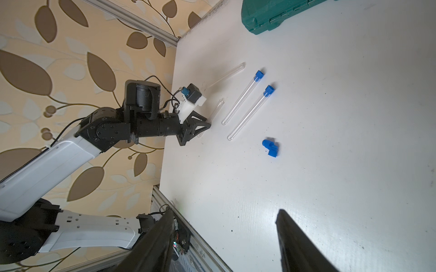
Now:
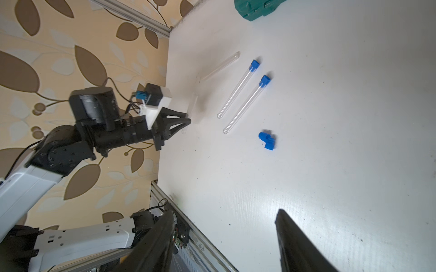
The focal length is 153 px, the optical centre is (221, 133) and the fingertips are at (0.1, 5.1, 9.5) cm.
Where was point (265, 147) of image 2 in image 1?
[268, 154]
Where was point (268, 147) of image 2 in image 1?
[272, 154]
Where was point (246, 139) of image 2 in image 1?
[250, 146]
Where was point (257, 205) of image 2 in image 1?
[260, 212]
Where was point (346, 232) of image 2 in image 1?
[348, 239]
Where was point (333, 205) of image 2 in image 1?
[334, 212]
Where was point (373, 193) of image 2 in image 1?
[374, 201]
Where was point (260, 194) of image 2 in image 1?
[262, 200]
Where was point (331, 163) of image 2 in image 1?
[332, 170]
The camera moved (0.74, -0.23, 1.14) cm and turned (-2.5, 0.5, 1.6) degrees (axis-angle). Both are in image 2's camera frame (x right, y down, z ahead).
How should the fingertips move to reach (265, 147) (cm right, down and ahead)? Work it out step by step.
In image 1: (268, 154)
Lens distortion: small
Corrected for the turn = (268, 154) rotated by (2.5, -0.5, -1.6) degrees = (267, 146)
Disparity in x = 267 - 265 = 2 px, too small to triangulate
Depth: about 29.1 cm
Right of the camera: about 8.4 cm
Down from the camera: about 2.5 cm
From the fingertips = (right, down, depth) - fingertips = (8.4, 2.5, 29.1) - (0.1, 5.1, 9.5) = (8.3, -2.6, 19.6) cm
Would the fingertips close on that exact spot? no
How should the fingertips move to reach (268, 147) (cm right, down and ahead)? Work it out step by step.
In image 1: (272, 154)
Lens distortion: small
Corrected for the turn = (272, 154) rotated by (2.5, -0.5, -1.6) degrees = (271, 146)
Disparity in x = 271 - 268 = 3 px, too small to triangulate
Depth: about 28.8 cm
Right of the camera = (x - centre x) * depth / focal length = (268 - 221) * 28.8 / 153 = 8.8 cm
Down from the camera = (y - centre y) * depth / focal length = (147 - 133) * 28.8 / 153 = 2.6 cm
From the fingertips = (right, down, depth) - fingertips = (8.8, 2.6, 28.8) - (0.1, 5.1, 9.5) = (8.7, -2.5, 19.3) cm
Would the fingertips close on that exact spot? no
